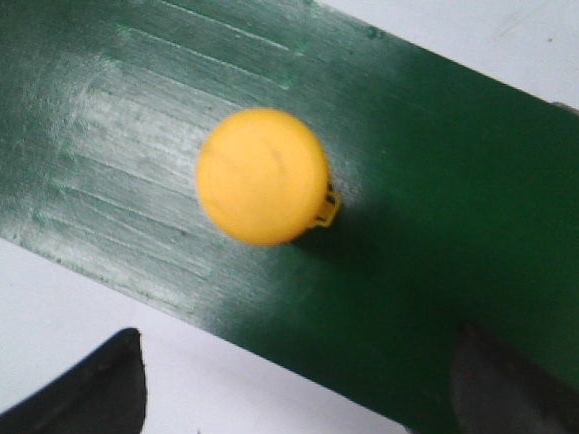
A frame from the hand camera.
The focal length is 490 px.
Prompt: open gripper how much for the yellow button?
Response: 2.9 centimeters

